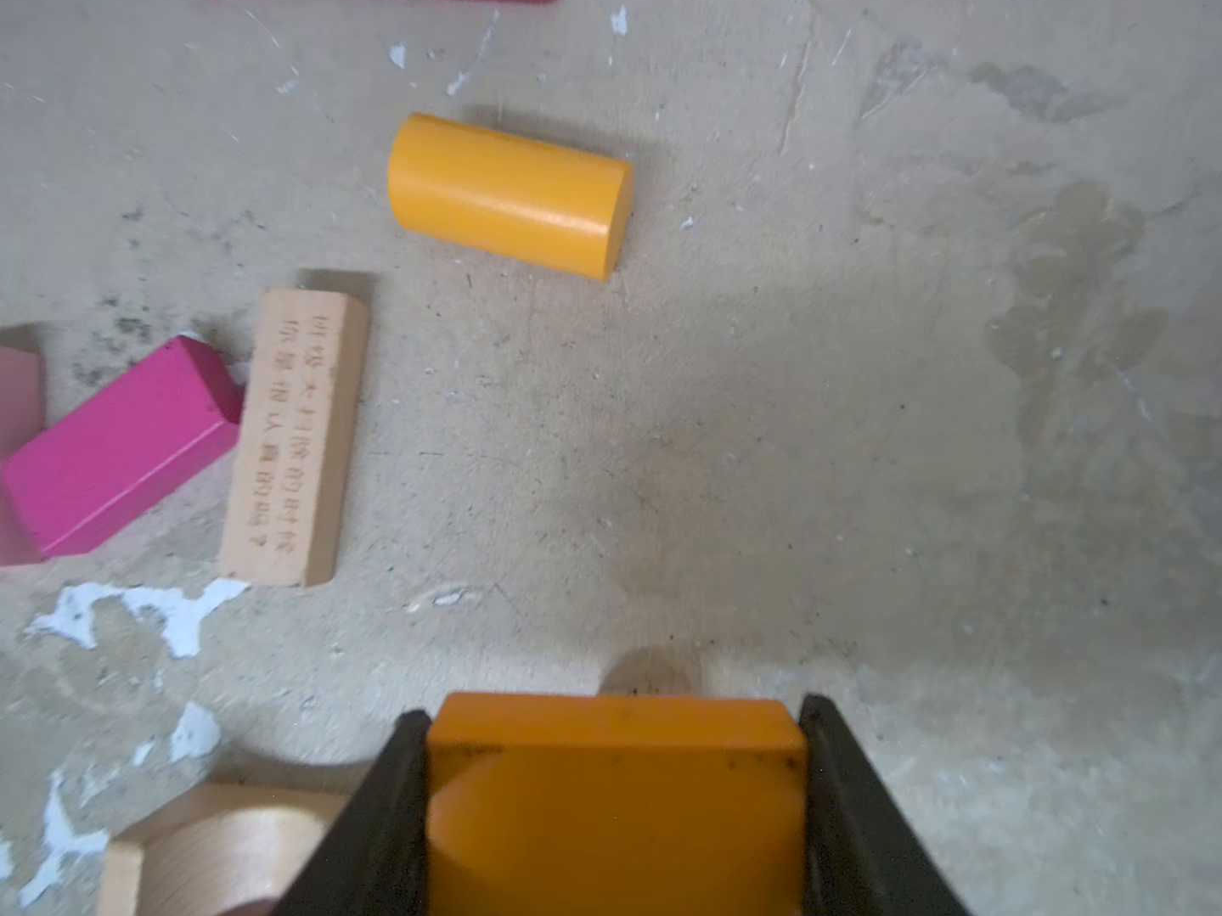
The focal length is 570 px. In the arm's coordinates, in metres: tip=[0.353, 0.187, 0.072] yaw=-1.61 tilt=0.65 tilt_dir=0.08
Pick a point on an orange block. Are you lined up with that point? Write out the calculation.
Orange block: pixel (616, 802)
Going straight down, the gripper lands at: (590, 747)
Offset right in the image ~ 0.005 m
Offset up in the image ~ -0.003 m
Image right, in the arm's axes = (cos(yaw), sin(yaw)) = (cos(-1.61), sin(-1.61)) = (-0.039, -0.999)
Image up, in the arm's axes = (-sin(yaw), cos(yaw)) = (0.999, -0.039)
Move = offset right * image right + offset up * image up = 0.005 * (-0.039, -0.999) + (-0.003) * (0.999, -0.039) = (-0.003, -0.005) m
Goal = tip + move = (0.353, 0.187) + (-0.003, -0.005) = (0.350, 0.182) m
Distance to move = sqrt((-0.003)**2 + (-0.005)**2) = 0.006 m
Lined up (within 0.02 m)? 0.006 < 0.02, so yes
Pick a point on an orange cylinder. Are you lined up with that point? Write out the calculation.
Orange cylinder: pixel (511, 195)
Going straight down, the gripper lands at: (590, 747)
Offset right in the image ~ -0.023 m
Offset up in the image ~ 0.112 m
Image right, in the arm's axes = (cos(yaw), sin(yaw)) = (cos(-1.61), sin(-1.61)) = (-0.039, -0.999)
Image up, in the arm's axes = (-sin(yaw), cos(yaw)) = (0.999, -0.039)
Move = offset right * image right + offset up * image up = -0.023 * (-0.039, -0.999) + 0.112 * (0.999, -0.039) = (0.113, 0.019) m
Goal = tip + move = (0.353, 0.187) + (0.113, 0.019) = (0.466, 0.206) m
Distance to move = sqrt(0.113**2 + 0.019**2) = 0.115 m
Lined up (within 0.02 m)? 0.115 >= 0.02, so no
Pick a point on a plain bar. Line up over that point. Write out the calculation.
Plain bar: pixel (295, 437)
Going straight down, the gripper lands at: (590, 747)
Offset right in the image ~ -0.083 m
Offset up in the image ~ 0.056 m
Image right, in the arm's axes = (cos(yaw), sin(yaw)) = (cos(-1.61), sin(-1.61)) = (-0.039, -0.999)
Image up, in the arm's axes = (-sin(yaw), cos(yaw)) = (0.999, -0.039)
Move = offset right * image right + offset up * image up = -0.083 * (-0.039, -0.999) + 0.056 * (0.999, -0.039) = (0.059, 0.081) m
Goal = tip + move = (0.353, 0.187) + (0.059, 0.081) = (0.412, 0.268) m
Distance to move = sqrt(0.059**2 + 0.081**2) = 0.100 m
Lined up already (within 0.02 m)? 0.100 >= 0.02, so no
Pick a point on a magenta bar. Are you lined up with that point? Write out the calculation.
Magenta bar: pixel (123, 446)
Going straight down, the gripper lands at: (590, 747)
Offset right in the image ~ -0.131 m
Offset up in the image ~ 0.054 m
Image right, in the arm's axes = (cos(yaw), sin(yaw)) = (cos(-1.61), sin(-1.61)) = (-0.039, -0.999)
Image up, in the arm's axes = (-sin(yaw), cos(yaw)) = (0.999, -0.039)
Move = offset right * image right + offset up * image up = -0.131 * (-0.039, -0.999) + 0.054 * (0.999, -0.039) = (0.059, 0.129) m
Goal = tip + move = (0.353, 0.187) + (0.059, 0.129) = (0.412, 0.316) m
Distance to move = sqrt(0.059**2 + 0.129**2) = 0.142 m
Lined up (within 0.02 m)? 0.142 >= 0.02, so no
